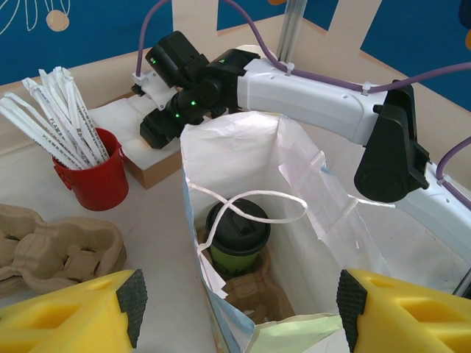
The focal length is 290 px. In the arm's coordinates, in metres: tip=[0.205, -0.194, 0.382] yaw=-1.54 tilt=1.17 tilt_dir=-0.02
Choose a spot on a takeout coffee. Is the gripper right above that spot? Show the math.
Takeout coffee: at (237, 234)
Where the gripper would land: below the image
Offset right in the image ≈ 0.026 m
Offset up in the image ≈ 0.153 m
Image right, in the arm's axes = (cos(yaw), sin(yaw)) = (cos(-1.54), sin(-1.54)) = (0.031, -1.000)
Image up, in the arm's axes = (-sin(yaw), cos(yaw)) = (1.000, 0.031)
Move = offset right * image right + offset up * image up = 0.026 * (0.031, -1.000) + 0.153 * (1.000, 0.031) = (0.154, -0.021) m
Goal = tip + move = (0.205, -0.194) + (0.154, -0.021) = (0.359, -0.215) m
Distance to move = sqrt(0.154^2 + (-0.021)^2) = 0.155 m
Lined up (within 0.02 m)? 0.155 >= 0.02, so no
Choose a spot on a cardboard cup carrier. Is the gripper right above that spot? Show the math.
Cardboard cup carrier: at (249, 291)
Where the gripper would land: below the image
Offset right in the image ≈ 0.054 m
Offset up in the image ≈ 0.113 m
Image right, in the arm's axes = (cos(yaw), sin(yaw)) = (cos(-1.54), sin(-1.54)) = (0.031, -1.000)
Image up, in the arm's axes = (-sin(yaw), cos(yaw)) = (1.000, 0.031)
Move = offset right * image right + offset up * image up = 0.054 * (0.031, -1.000) + 0.113 * (1.000, 0.031) = (0.115, -0.050) m
Goal = tip + move = (0.205, -0.194) + (0.115, -0.050) = (0.320, -0.244) m
Distance to move = sqrt(0.115^2 + (-0.050)^2) = 0.125 m
Lined up (within 0.02 m)? 0.125 >= 0.02, so no
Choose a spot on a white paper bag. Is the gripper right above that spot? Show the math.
White paper bag: at (309, 184)
Where the gripper would land: below the image
Offset right in the image ≈ 0.090 m
Offset up in the image ≈ 0.156 m
Image right, in the arm's axes = (cos(yaw), sin(yaw)) = (cos(-1.54), sin(-1.54)) = (0.031, -1.000)
Image up, in the arm's axes = (-sin(yaw), cos(yaw)) = (1.000, 0.031)
Move = offset right * image right + offset up * image up = 0.090 * (0.031, -1.000) + 0.156 * (1.000, 0.031) = (0.159, -0.085) m
Goal = tip + move = (0.205, -0.194) + (0.159, -0.085) = (0.364, -0.279) m
Distance to move = sqrt(0.159^2 + (-0.085)^2) = 0.180 m
Lined up (within 0.02 m)? 0.180 >= 0.02, so no
